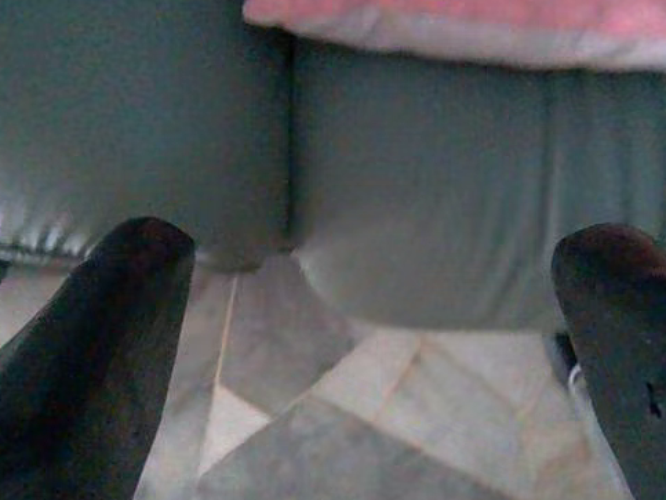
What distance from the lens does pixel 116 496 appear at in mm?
70

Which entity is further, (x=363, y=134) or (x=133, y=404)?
(x=363, y=134)

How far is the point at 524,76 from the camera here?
0.938 feet

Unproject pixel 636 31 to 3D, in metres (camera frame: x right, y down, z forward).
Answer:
(0.129, -0.093, 0.229)

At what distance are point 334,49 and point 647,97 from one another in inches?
6.51

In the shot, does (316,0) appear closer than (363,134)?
Yes

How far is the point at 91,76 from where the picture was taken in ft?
0.810

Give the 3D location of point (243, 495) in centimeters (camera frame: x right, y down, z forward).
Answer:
(-12.7, 34.7, 80.1)

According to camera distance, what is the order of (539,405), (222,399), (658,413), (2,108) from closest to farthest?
(658,413), (2,108), (539,405), (222,399)

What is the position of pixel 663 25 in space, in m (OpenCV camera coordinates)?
(0.138, -0.094, 0.225)

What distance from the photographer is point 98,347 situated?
0.064 m

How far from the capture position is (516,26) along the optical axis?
0.796 ft

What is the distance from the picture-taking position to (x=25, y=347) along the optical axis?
2.48 inches

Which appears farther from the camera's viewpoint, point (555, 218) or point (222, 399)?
point (222, 399)

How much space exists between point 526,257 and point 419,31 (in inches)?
5.14

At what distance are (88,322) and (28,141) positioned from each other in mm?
215

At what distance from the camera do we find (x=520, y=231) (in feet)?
0.962

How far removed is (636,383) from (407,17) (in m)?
0.218

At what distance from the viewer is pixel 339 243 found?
32.1 cm

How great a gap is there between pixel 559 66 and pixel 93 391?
0.902 feet

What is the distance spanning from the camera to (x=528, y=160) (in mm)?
287

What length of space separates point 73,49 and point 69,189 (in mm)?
64

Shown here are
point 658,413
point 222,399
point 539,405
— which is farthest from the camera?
point 222,399
